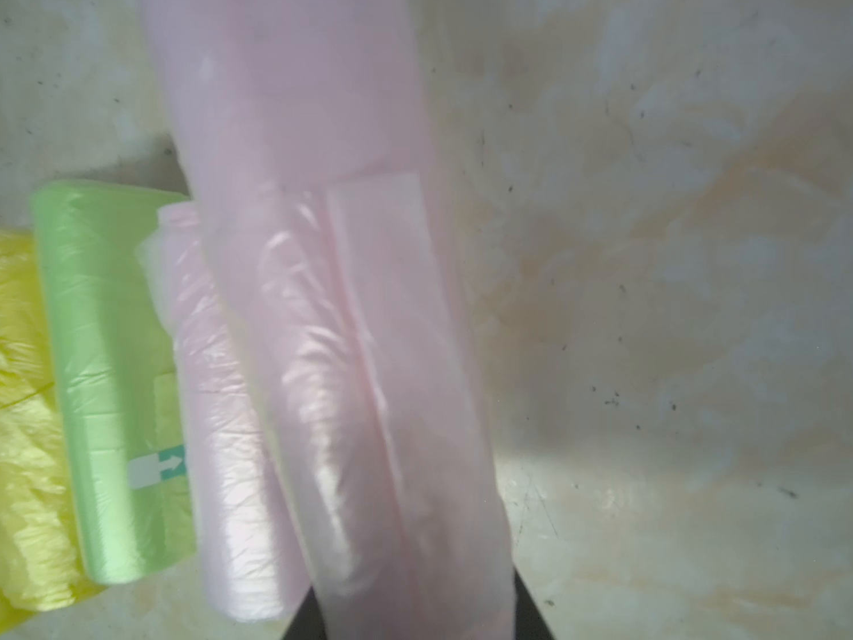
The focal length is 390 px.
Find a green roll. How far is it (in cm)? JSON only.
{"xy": [94, 220], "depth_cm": 12.1}
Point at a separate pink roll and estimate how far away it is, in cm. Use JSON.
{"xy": [251, 555], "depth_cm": 12.6}
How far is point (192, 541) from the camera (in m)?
0.140
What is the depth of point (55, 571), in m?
0.145
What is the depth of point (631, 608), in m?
0.133
